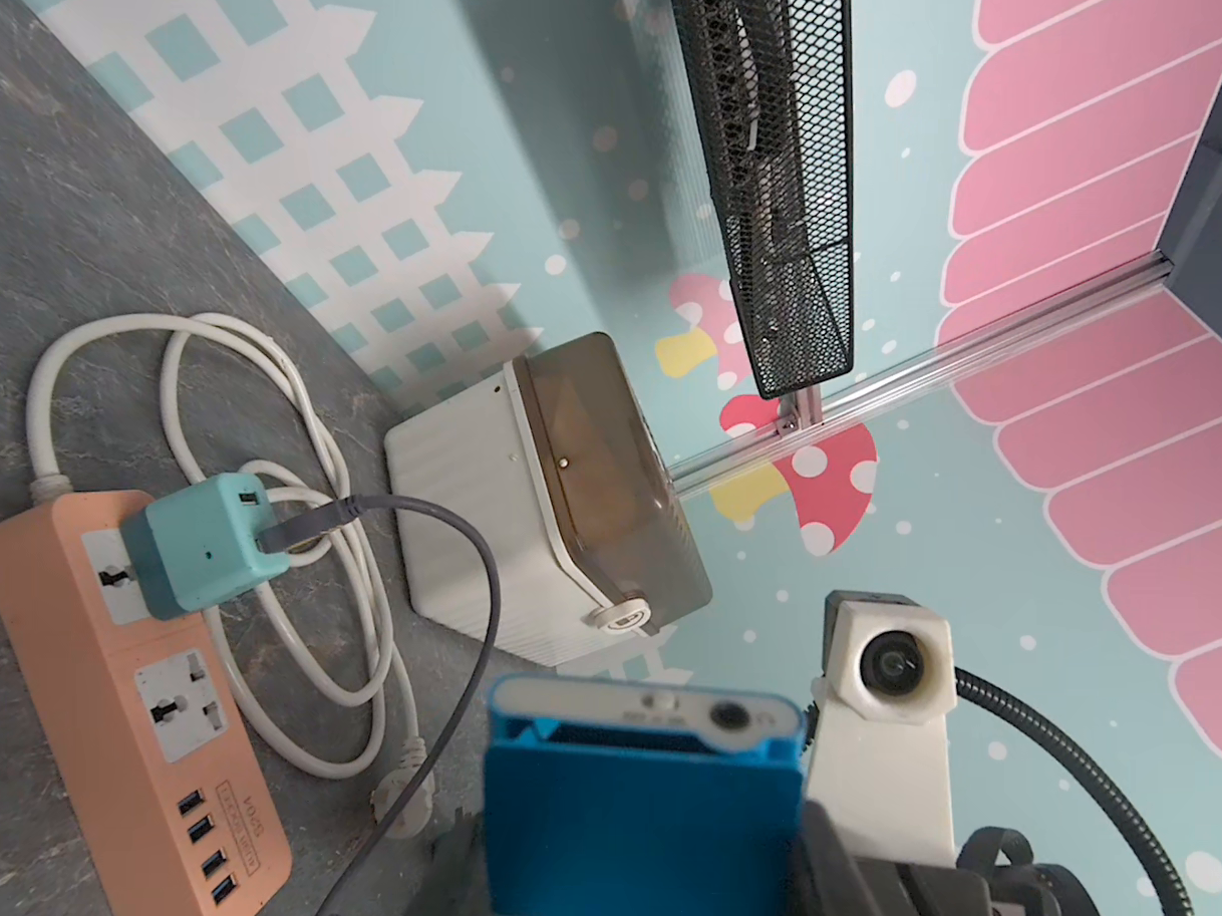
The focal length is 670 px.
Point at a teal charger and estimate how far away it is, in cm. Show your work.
Location: (199, 559)
Edge pixels: (182, 489), (227, 600)
Size in the image = √((227 − 182)² + (600 − 489)²) = 120 px
Physical size ≈ 4.2 cm
Depth = focal length × physical size / size in the image = 670 × 4.2 / 120 = 23.4 cm
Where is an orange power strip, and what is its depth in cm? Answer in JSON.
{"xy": [125, 676], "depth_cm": 23.4}
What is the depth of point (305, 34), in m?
0.449
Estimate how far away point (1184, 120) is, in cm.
74.6
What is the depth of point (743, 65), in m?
0.376
